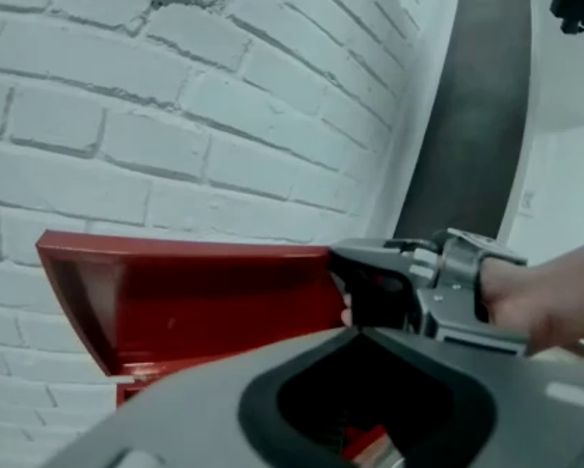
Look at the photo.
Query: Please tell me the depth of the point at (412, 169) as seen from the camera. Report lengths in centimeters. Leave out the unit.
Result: 36.5
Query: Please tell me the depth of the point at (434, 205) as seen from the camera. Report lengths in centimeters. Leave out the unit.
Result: 32.8
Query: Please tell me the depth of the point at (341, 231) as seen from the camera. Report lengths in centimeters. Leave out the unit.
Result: 35.4
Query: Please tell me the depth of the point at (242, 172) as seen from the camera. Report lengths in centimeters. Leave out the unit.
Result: 24.7
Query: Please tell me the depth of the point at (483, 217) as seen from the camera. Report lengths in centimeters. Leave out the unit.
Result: 25.2
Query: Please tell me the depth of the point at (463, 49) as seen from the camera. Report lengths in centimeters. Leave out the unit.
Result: 26.1
